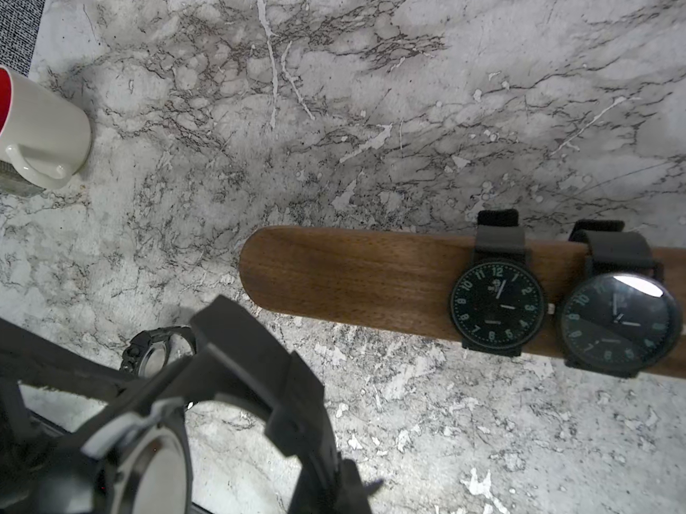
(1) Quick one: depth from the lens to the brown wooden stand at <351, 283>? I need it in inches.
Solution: about 7.6 inches
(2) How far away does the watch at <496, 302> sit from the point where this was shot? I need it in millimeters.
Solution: about 159 millimeters
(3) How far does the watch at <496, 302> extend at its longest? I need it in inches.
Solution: about 2.2 inches
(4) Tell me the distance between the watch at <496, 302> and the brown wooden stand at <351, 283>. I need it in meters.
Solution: about 0.072 meters
